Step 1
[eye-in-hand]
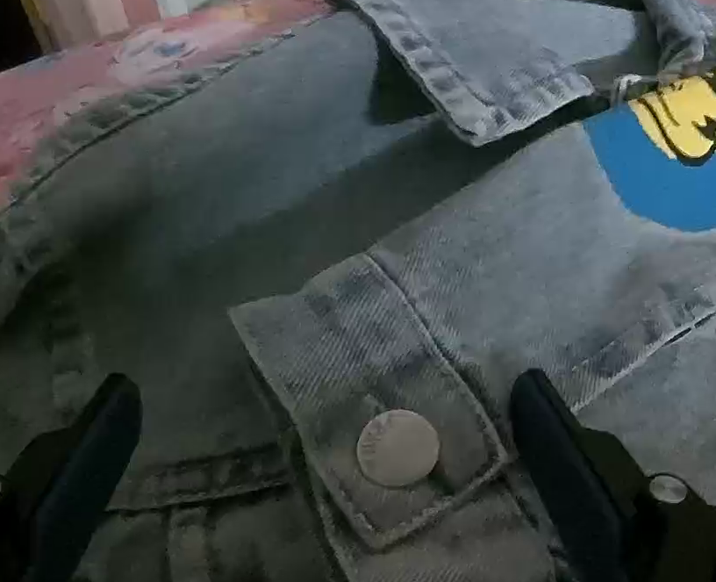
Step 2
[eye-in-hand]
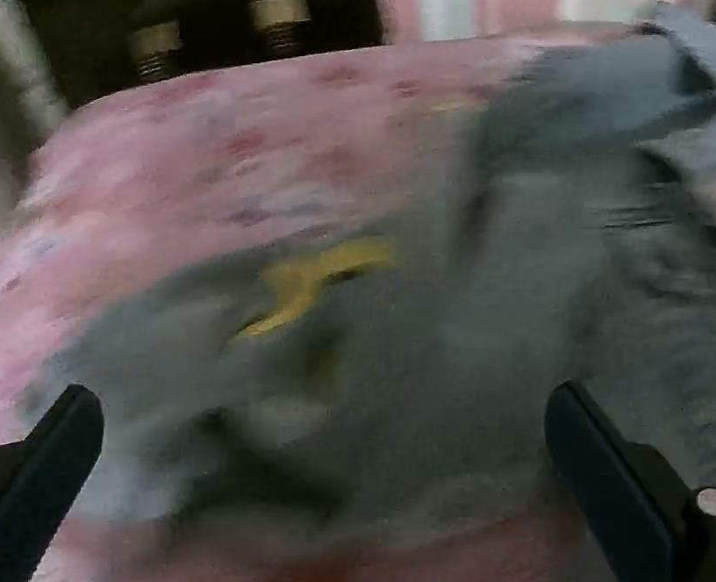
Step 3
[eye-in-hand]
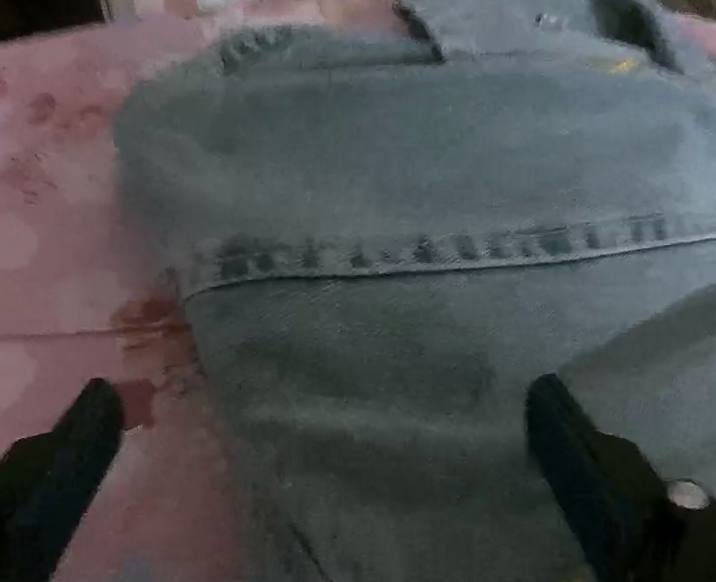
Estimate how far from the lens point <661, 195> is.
0.159 m
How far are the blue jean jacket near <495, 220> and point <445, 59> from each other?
0.072 m
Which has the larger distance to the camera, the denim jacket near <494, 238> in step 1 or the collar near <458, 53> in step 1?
The collar
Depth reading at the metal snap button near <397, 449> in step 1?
0.103 m
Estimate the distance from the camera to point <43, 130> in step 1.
0.186 m
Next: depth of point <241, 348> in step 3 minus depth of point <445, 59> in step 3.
-0.055 m
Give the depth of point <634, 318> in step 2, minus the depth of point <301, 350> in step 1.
0.078 m
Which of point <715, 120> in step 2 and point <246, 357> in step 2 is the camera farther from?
Point <715, 120> in step 2
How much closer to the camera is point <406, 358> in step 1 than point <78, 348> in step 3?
0.037 m
